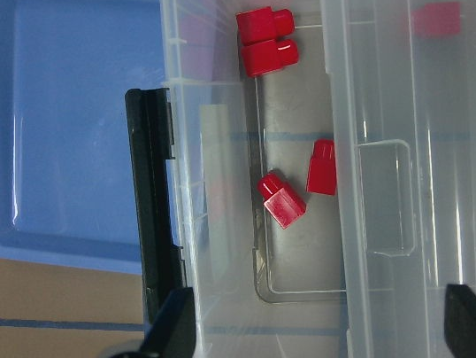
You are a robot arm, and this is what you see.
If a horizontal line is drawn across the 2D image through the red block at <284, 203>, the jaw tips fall below it.
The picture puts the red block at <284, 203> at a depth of 43.8 centimetres.
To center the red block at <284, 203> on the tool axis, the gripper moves 1.6 centimetres to the left and 3.4 centimetres down.
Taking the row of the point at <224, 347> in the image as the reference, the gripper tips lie above it.
